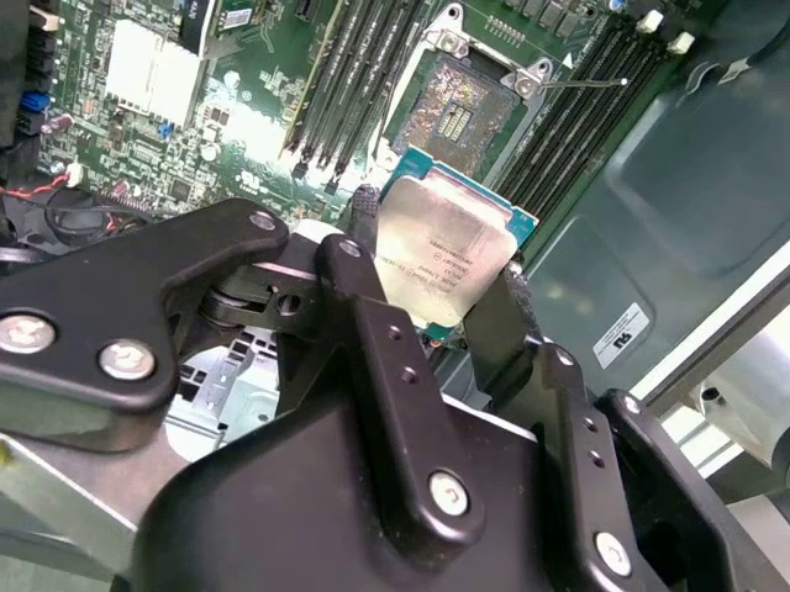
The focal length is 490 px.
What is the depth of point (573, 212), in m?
0.30
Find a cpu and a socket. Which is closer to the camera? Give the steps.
Cpu: pixel (444, 246), depth ≈ 14.4 cm
Socket: pixel (464, 105), depth ≈ 27.0 cm
Depths: 14.4 < 27.0
Closer: cpu
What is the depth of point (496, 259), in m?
0.15
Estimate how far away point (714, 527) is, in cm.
8.4
